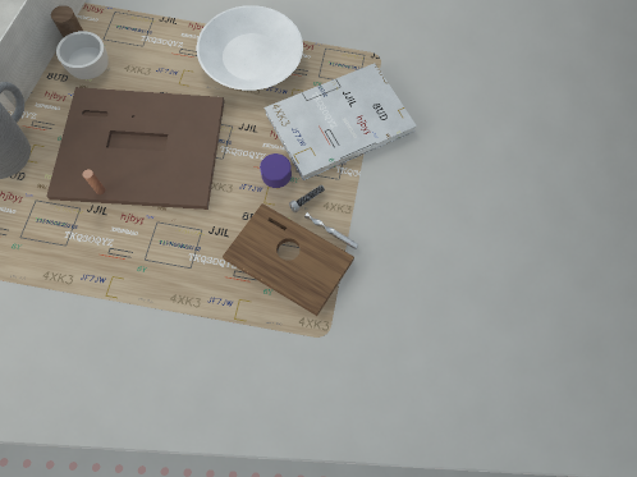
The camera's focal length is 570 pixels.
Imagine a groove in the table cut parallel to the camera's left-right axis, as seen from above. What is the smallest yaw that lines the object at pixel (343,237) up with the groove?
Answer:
roughly 34°
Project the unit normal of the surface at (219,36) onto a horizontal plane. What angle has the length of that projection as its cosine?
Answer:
roughly 56°
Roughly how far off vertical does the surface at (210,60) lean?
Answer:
roughly 54°
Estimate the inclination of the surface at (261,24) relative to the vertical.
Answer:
roughly 57°
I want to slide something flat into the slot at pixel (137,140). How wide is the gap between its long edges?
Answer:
roughly 26 millimetres
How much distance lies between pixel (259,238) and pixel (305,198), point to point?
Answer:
roughly 80 millimetres
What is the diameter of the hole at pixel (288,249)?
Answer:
roughly 30 millimetres
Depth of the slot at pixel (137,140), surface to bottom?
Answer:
roughly 7 millimetres
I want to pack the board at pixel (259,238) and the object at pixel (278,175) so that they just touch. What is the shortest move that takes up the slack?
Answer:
roughly 30 millimetres
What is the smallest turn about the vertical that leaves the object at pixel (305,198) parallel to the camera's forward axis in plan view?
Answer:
roughly 54°
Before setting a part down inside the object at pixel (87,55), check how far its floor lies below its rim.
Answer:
roughly 25 millimetres
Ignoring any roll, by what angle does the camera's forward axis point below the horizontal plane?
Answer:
roughly 67°
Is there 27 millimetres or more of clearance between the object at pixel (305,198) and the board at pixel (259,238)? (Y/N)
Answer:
N
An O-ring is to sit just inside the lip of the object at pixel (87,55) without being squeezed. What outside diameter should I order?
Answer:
roughly 55 millimetres
